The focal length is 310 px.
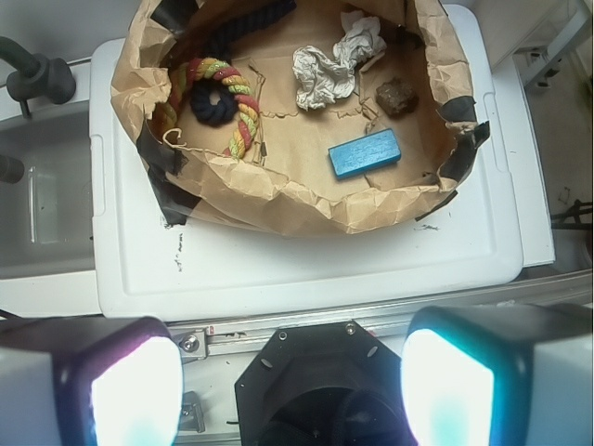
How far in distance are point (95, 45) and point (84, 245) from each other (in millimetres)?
220

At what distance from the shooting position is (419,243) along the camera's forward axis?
0.960 feet

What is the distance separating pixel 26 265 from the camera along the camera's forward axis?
297 millimetres

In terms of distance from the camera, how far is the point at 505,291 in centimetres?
28.4

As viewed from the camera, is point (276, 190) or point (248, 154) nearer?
point (276, 190)

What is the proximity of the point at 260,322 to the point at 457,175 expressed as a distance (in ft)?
0.672

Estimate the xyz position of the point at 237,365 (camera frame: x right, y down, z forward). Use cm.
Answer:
(-4.2, 12.9, 28.4)

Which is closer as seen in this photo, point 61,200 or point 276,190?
point 276,190

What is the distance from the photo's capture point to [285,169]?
30.2 centimetres

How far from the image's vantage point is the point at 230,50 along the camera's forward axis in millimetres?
307

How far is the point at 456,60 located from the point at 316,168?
0.145m

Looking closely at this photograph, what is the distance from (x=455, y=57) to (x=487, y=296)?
216mm

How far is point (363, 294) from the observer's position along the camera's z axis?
28.9 centimetres

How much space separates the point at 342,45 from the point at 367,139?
93mm

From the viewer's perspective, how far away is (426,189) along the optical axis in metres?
0.189

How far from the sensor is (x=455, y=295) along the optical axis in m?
0.287

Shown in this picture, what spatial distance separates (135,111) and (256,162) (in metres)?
0.126

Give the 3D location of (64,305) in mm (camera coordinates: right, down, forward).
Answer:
(-217, 77, 292)

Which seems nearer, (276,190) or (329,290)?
(276,190)

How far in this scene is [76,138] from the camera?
1.013 feet

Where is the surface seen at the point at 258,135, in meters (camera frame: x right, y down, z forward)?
(-0.023, -0.091, 0.301)
